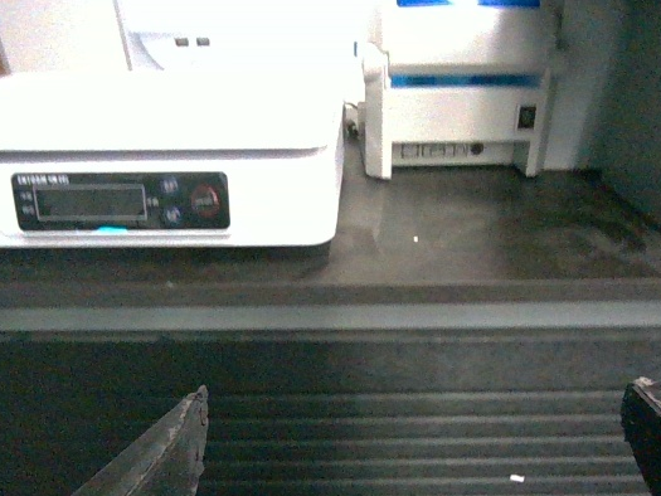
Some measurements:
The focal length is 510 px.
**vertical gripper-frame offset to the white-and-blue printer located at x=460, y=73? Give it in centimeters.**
up by 1.2

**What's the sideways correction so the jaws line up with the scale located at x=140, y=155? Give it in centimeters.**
left by 14.4

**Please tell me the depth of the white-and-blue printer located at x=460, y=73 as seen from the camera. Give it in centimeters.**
44.8

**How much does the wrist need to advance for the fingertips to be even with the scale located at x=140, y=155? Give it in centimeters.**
22.4

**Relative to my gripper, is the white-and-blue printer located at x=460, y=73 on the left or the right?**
right

